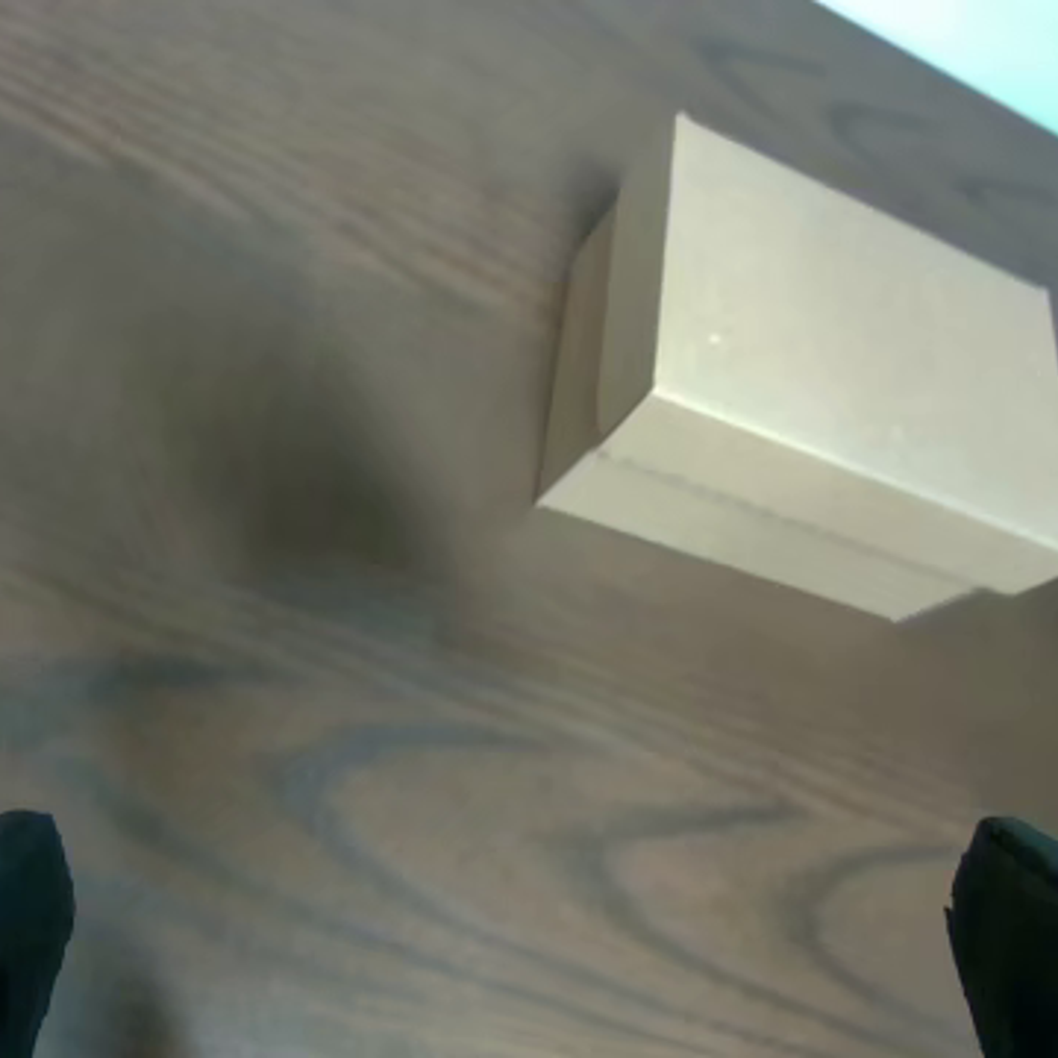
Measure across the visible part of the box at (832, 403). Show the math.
Real size ≈ 15.7 cm
Endpoints: (774, 579), (894, 219)
Size in pixels = sqrt((894 - 774)^2 + (579 - 219)^2) = 379 px
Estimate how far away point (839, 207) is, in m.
0.377
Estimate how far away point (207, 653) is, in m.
0.328
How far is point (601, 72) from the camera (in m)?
0.508
